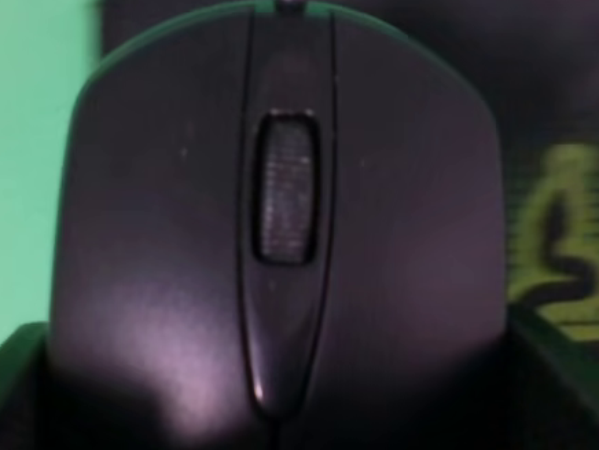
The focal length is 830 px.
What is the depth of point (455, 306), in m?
0.10
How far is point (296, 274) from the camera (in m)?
0.10
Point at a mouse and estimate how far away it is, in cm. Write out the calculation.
Position in the image: (280, 236)
Opposite edges: (57, 246), (504, 251)
Size in pixels = sqrt((504 - 57)^2 + (251 - 246)^2) = 447 px
Physical size: about 5.6 cm
Distance = focal length * physical size / size in pixels = 830 * 5.6 / 447 = 10.4 cm
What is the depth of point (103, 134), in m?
0.11
